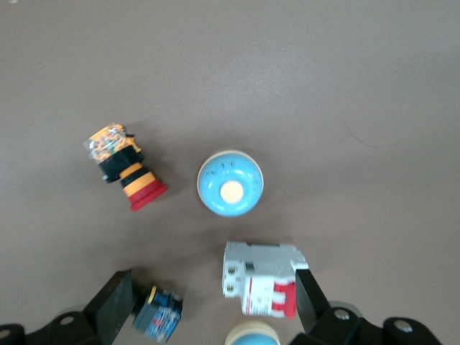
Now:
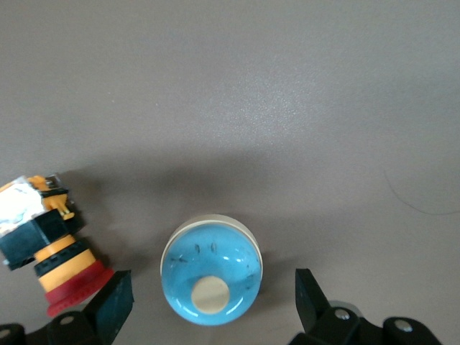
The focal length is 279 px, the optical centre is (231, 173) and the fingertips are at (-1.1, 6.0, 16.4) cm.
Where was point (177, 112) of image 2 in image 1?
[204, 81]
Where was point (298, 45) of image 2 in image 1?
[285, 33]
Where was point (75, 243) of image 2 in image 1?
[142, 168]
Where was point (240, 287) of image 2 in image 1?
[250, 188]
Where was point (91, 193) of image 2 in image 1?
[149, 137]
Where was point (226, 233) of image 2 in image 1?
[239, 158]
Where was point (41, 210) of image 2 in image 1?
[123, 145]
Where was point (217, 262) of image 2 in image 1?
[235, 173]
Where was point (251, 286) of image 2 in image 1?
[256, 188]
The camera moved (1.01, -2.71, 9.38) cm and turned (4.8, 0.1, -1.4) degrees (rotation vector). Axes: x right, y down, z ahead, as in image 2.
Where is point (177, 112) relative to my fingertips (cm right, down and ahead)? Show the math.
Same point in image 1: (204, 81)
Lens distortion: small
Without the rotation = (204, 81) rotated by (-4.8, -0.1, 1.4) degrees = (206, 106)
Parallax in x = 206 - 177 = 29 px
Pixels from centre = 206 - 231 = -25 px
Depth = (focal length × move right - pixels from centre × move ahead) / parallax = (279 × 1.01 - (-25) × 9.38) / 29 = (281.79 - (-234.5)) / 29 = 516.29 / 29 = 17.8 cm
Right of the camera = (x - centre x) × depth / focal length = (177 - 231) × 17.8 / 279 = -3.4 cm
Down from the camera = (y - centre y) × depth / focal length = (112 - 173) × 17.8 / 279 = -3.9 cm
Offset = (right, down, depth) - fingertips = (-3.4, -3.9, 17.8) - (-1.1, 6.0, 16.4) = (-2.3, -9.9, 1.4) cm
Between the fingers? no
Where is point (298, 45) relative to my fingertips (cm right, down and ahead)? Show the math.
Same point in image 1: (285, 33)
Lens distortion: small
Without the rotation = (285, 33) rotated by (-4.8, -0.1, 1.4) degrees = (286, 62)
Parallax in y = 62 - 45 = 17 px
Pixels from centre = 62 - 173 = -111 px
Depth = (focal length × move down - pixels from centre × move ahead) / parallax = (279 × (-2.71) - (-111) × 9.38) / 17 = (-756.09 - (-1041.18)) / 17 = 285.09 / 17 = 16.8 cm
Right of the camera = (x - centre x) × depth / focal length = (298 - 231) × 16.8 / 279 = 4.0 cm
Down from the camera = (y - centre y) × depth / focal length = (45 - 173) × 16.8 / 279 = -7.7 cm
Offset = (right, down, depth) - fingertips = (4.0, -7.7, 16.8) - (-1.1, 6.0, 16.4) = (5.1, -13.7, 0.4) cm
Between the fingers? no
